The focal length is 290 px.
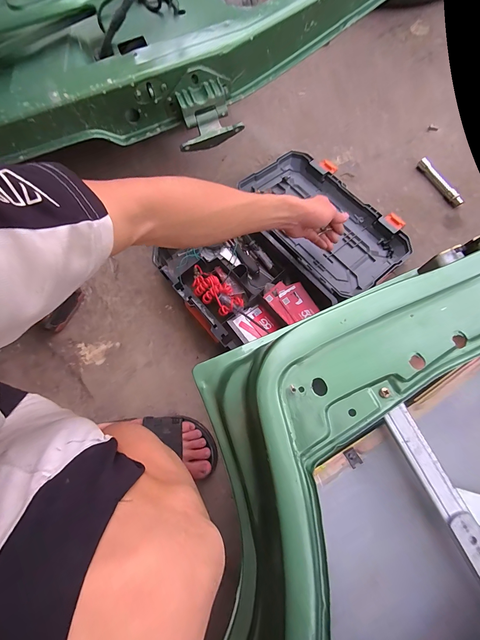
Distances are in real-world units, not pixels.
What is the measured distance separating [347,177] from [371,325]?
22.26 inches

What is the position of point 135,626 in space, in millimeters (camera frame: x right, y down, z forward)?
(-51, 150, 141)

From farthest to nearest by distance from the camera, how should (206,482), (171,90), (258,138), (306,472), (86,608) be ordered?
(258,138), (206,482), (171,90), (306,472), (86,608)

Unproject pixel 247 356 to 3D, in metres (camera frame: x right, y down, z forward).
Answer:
(0.010, 0.050, 0.400)

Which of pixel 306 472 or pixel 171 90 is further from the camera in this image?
pixel 171 90

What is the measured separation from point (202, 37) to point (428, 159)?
582 millimetres

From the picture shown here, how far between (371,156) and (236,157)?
1.146 feet

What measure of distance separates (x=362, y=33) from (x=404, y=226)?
25.73 inches

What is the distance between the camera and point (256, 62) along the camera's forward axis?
1.739ft

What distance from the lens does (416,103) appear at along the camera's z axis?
794 millimetres

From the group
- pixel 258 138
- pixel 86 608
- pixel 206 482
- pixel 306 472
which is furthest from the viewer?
pixel 258 138

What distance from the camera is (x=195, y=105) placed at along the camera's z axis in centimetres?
50.6

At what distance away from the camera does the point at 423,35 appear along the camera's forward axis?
2.933 ft

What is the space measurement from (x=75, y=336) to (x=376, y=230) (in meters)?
0.738

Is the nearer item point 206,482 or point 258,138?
point 206,482

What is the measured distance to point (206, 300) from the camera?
59.1 cm

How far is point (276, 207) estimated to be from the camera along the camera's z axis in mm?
439

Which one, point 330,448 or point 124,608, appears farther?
point 330,448

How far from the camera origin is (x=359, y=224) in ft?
2.229

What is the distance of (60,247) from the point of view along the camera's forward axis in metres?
0.209

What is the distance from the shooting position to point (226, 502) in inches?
21.59

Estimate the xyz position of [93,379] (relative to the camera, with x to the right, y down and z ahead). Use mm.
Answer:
(-324, 131, 634)

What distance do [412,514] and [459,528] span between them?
0.146 feet
